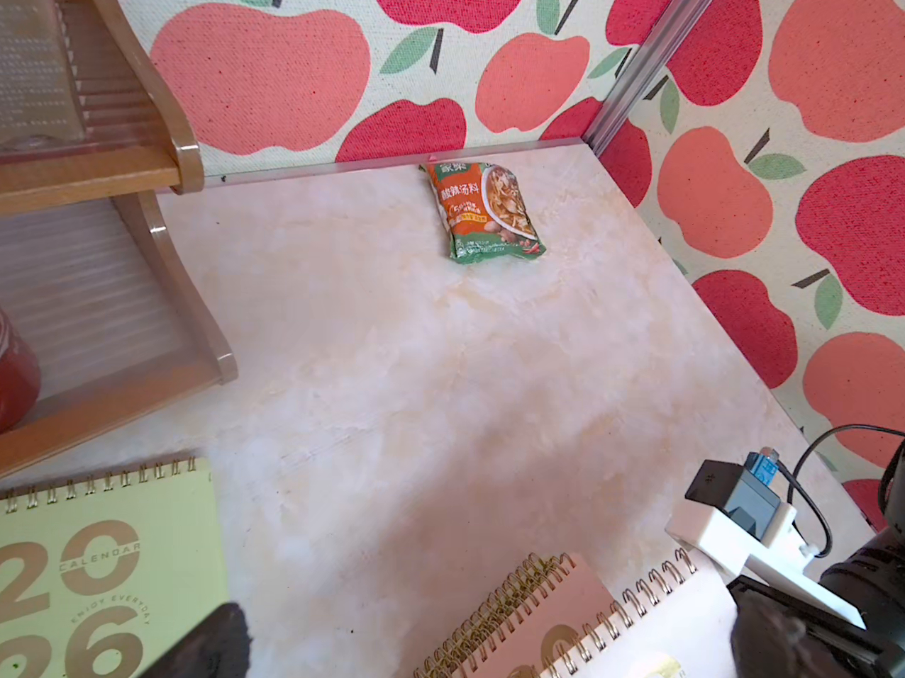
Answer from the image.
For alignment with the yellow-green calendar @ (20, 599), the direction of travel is left.
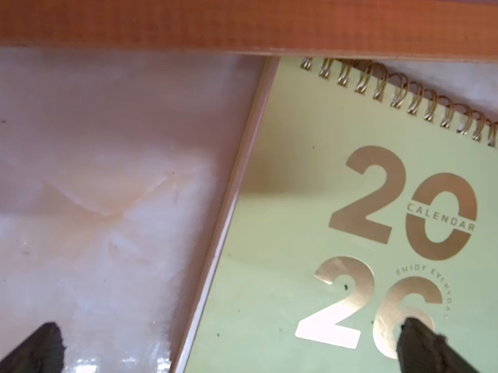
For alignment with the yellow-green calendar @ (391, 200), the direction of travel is right.
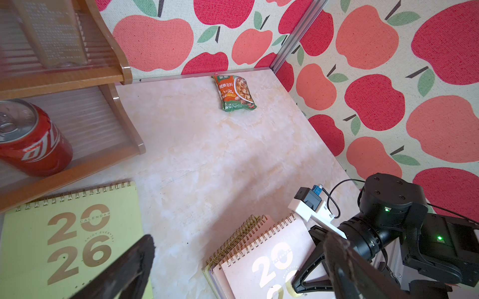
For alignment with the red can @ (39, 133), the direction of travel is left.
